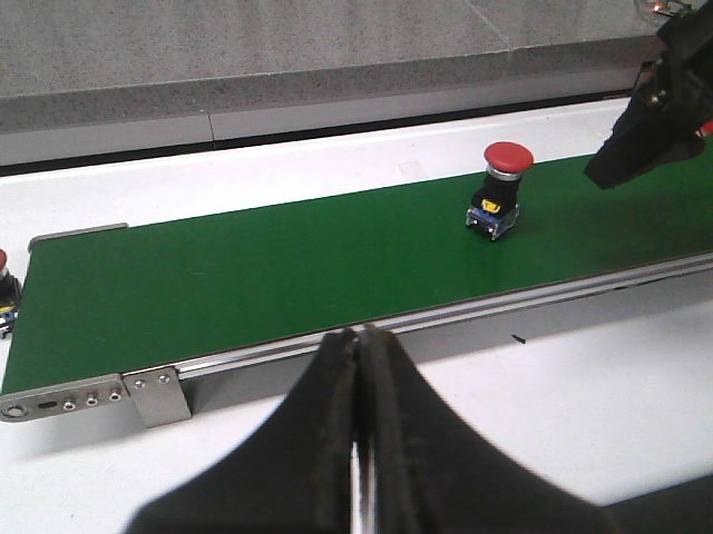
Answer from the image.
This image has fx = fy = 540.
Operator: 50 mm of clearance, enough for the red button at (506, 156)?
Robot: Yep
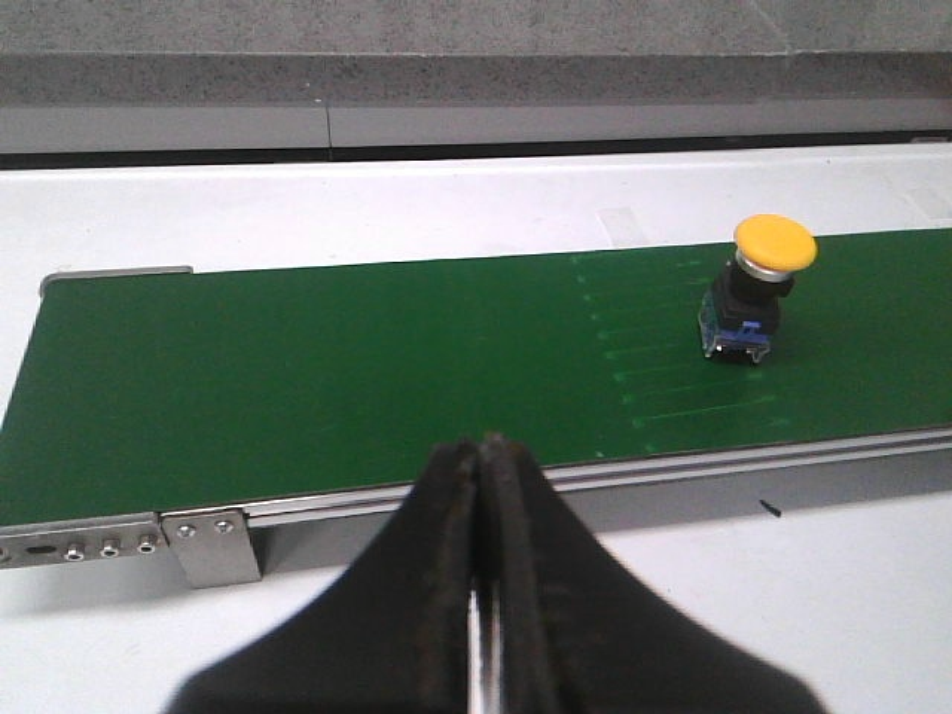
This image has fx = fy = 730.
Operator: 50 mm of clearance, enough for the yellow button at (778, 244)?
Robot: Yep
